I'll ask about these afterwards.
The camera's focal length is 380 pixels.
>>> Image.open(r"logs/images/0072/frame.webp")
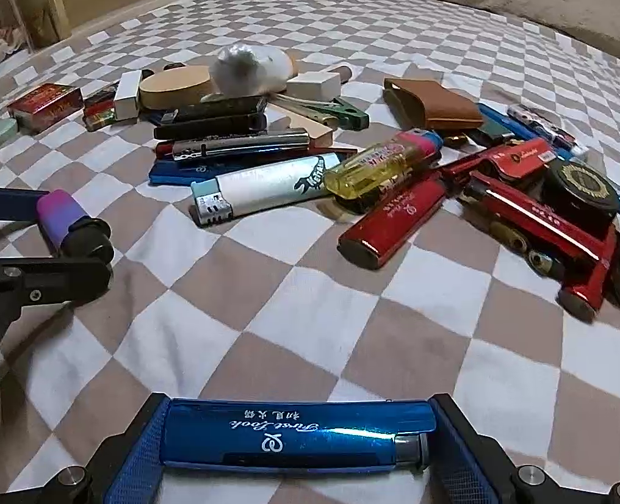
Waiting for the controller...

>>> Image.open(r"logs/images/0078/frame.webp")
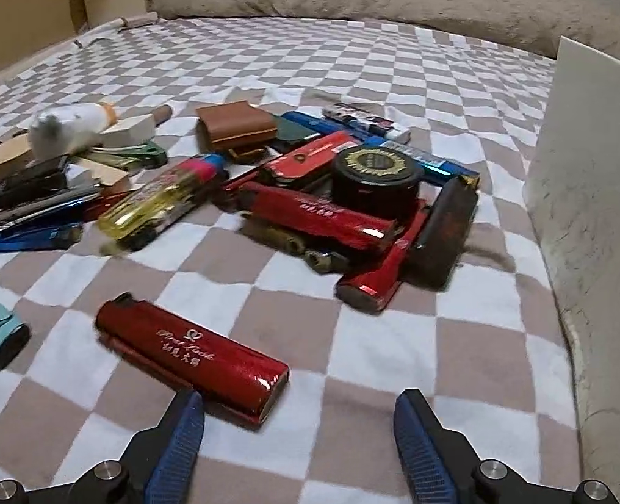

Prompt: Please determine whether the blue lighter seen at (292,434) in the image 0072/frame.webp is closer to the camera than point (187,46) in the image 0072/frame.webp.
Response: Yes.

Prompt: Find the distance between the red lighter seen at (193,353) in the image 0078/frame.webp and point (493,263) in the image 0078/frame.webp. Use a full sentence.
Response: The red lighter seen at (193,353) in the image 0078/frame.webp and point (493,263) in the image 0078/frame.webp sit about 14.2 cm from each other.

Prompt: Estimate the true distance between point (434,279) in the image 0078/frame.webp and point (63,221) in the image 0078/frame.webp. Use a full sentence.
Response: A string stretched from point (434,279) in the image 0078/frame.webp to point (63,221) in the image 0078/frame.webp would measure 21.1 cm.

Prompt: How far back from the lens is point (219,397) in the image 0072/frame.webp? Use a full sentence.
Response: The estimated depth of point (219,397) in the image 0072/frame.webp from the camera is 11.4 cm.

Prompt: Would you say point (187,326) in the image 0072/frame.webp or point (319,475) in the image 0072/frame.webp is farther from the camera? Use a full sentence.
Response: Depth comparison of point (187,326) in the image 0072/frame.webp and point (319,475) in the image 0072/frame.webp: the farther is point (187,326) in the image 0072/frame.webp.

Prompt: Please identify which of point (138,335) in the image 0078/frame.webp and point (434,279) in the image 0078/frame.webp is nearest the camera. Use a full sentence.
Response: Between point (138,335) in the image 0078/frame.webp and point (434,279) in the image 0078/frame.webp, the one that comes first in depth is point (138,335) in the image 0078/frame.webp.

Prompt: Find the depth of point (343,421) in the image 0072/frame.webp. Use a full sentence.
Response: Measured from the camera, point (343,421) in the image 0072/frame.webp is 9.8 cm away.

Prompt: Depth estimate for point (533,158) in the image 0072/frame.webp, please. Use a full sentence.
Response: Relative to the camera, point (533,158) in the image 0072/frame.webp sits at a depth of 20.0 cm.

